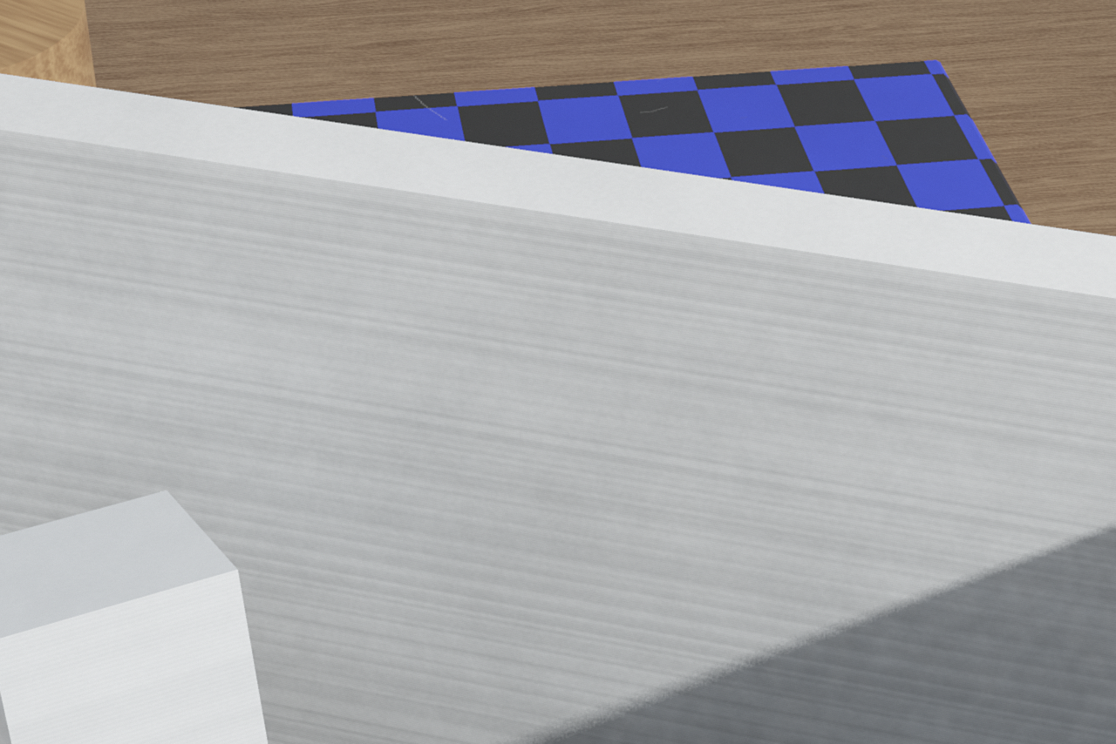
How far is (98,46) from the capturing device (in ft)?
7.41

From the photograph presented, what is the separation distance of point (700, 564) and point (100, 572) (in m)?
0.08

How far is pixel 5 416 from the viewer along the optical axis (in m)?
0.32

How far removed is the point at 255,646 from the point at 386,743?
2.6 cm

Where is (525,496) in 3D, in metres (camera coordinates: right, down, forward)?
(-0.005, 0.017, 0.304)

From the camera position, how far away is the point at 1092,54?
2.27 m

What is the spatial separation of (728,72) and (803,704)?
195.3cm

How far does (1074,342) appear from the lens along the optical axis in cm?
26.6

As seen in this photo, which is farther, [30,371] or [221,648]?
[30,371]

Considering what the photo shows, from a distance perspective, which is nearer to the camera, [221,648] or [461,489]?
[221,648]

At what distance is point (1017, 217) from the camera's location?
1.896 feet

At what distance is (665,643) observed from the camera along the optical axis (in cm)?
31.4

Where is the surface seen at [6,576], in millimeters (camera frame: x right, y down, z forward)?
(-71, 26, 280)

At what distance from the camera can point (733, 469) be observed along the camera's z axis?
291 millimetres

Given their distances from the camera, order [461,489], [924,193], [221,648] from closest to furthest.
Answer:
1. [221,648]
2. [461,489]
3. [924,193]

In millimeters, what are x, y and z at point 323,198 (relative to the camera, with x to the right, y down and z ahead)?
(-30, -22, 281)

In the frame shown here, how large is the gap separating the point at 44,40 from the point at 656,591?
0.809ft

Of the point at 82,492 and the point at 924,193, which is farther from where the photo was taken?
the point at 924,193

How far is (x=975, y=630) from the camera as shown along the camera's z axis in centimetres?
29.8

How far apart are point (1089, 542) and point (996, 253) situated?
4.3 cm

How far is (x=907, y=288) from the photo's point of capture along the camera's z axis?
0.27 metres

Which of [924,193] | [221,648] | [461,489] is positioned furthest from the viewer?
[924,193]

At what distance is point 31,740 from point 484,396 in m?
0.07
